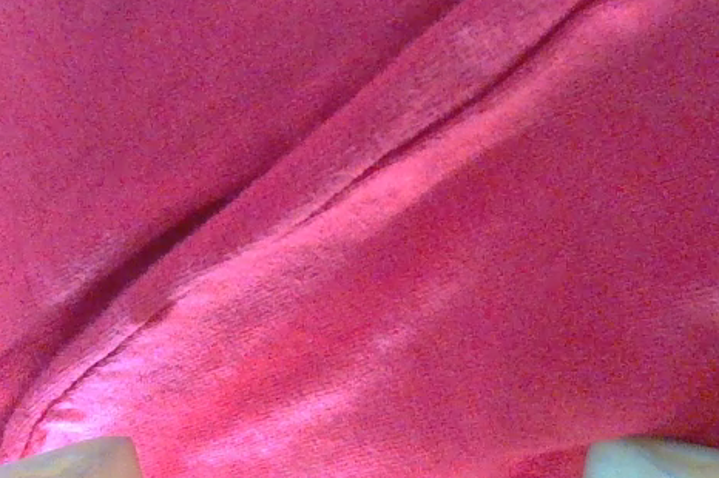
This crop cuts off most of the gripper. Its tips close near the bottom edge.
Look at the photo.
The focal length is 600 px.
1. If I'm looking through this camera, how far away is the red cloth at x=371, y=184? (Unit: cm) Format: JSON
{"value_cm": 8.1}
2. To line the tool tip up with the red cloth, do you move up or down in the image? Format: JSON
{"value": "up"}
